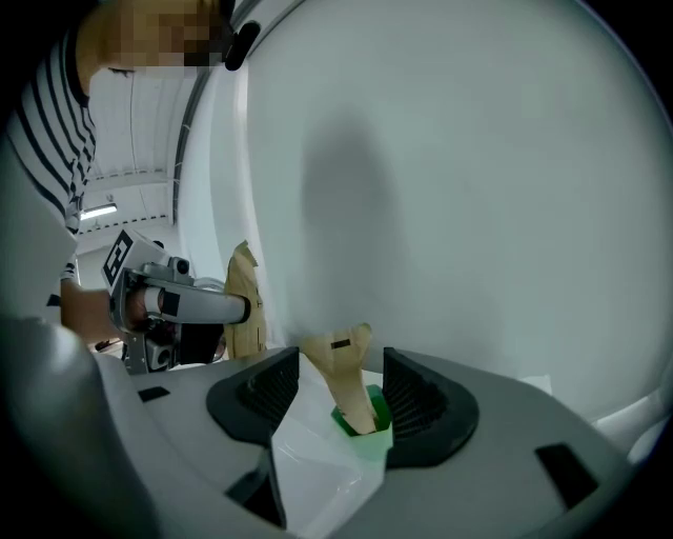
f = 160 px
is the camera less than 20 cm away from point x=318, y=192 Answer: No
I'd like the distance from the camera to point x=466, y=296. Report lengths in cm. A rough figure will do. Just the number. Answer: 24
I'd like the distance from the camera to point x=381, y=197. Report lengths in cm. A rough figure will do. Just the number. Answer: 29
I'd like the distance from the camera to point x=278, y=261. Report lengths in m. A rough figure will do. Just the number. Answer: 0.54
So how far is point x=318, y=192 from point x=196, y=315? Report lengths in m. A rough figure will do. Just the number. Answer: 0.37
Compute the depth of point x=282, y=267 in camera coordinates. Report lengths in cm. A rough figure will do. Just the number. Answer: 53
